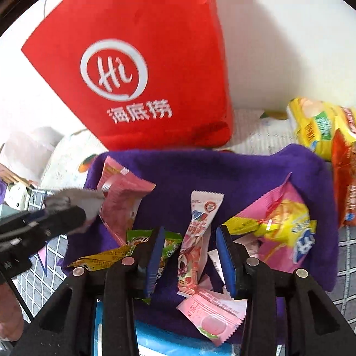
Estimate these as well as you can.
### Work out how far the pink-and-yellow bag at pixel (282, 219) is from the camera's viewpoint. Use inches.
4.4 in.

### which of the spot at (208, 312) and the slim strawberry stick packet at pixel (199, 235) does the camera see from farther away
The slim strawberry stick packet at pixel (199, 235).

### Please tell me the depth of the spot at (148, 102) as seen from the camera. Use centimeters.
18.2 cm.

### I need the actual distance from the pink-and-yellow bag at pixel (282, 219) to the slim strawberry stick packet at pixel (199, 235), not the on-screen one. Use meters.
0.089 m.

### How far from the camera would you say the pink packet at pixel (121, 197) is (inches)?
7.4 in.

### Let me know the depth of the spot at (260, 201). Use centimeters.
15.7 cm.

